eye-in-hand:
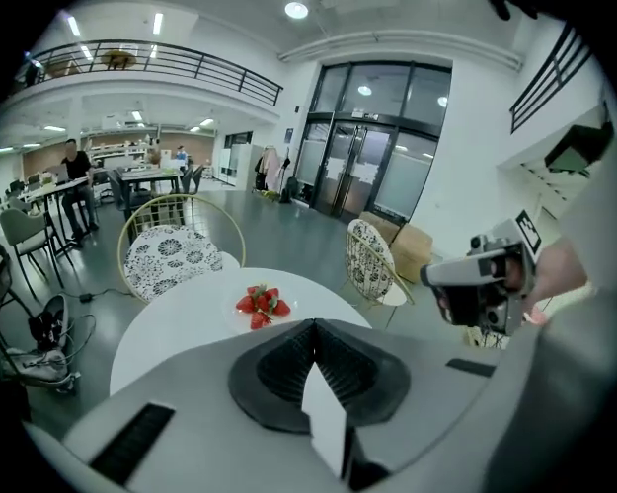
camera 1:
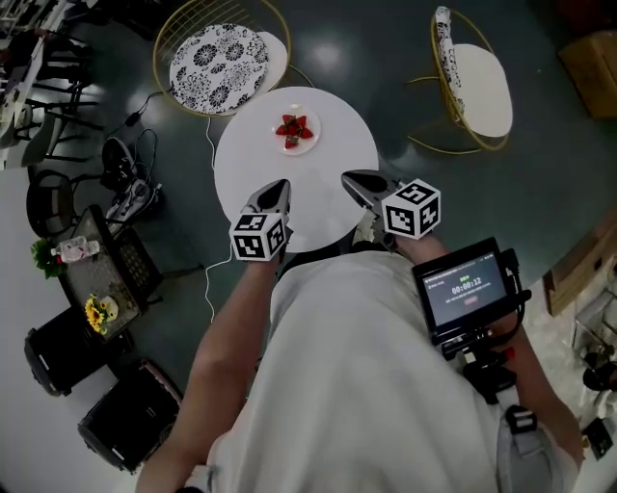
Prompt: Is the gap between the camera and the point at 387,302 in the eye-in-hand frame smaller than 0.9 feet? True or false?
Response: False

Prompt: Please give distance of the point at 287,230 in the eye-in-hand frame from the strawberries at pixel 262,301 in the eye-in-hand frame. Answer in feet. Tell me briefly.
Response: Straight line: 7.8 feet.

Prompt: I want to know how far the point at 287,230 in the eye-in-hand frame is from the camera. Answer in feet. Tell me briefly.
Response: About 8.5 feet.

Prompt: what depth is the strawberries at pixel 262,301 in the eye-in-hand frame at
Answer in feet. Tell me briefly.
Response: Roughly 0.9 feet.

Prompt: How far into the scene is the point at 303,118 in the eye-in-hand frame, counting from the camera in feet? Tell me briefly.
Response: Its depth is about 11.2 feet.

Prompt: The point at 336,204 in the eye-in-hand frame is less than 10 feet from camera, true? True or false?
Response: False

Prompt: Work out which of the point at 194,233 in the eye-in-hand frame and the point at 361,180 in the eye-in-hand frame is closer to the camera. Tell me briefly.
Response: Should be the point at 194,233 in the eye-in-hand frame.

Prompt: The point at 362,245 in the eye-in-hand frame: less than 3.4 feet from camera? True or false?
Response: True

